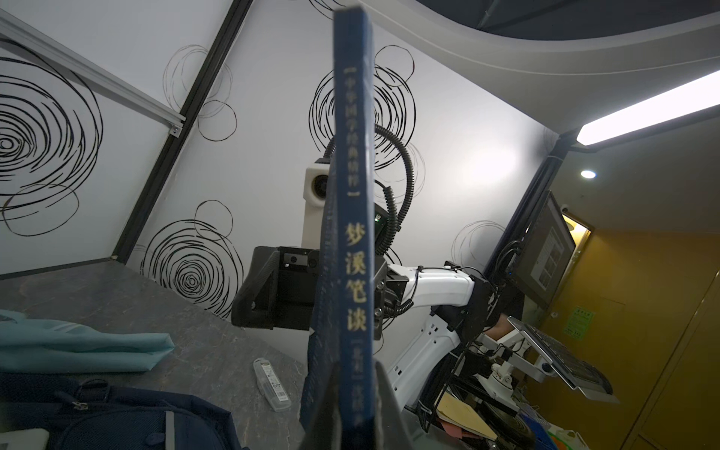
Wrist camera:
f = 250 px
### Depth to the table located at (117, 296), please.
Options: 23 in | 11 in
23 in

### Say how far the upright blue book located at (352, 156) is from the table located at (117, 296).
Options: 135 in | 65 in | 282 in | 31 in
31 in

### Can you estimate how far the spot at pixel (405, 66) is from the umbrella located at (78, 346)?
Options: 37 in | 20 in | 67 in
37 in

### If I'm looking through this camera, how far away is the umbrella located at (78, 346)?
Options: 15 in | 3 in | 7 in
15 in

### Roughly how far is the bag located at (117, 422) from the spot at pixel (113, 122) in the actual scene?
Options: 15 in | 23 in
23 in

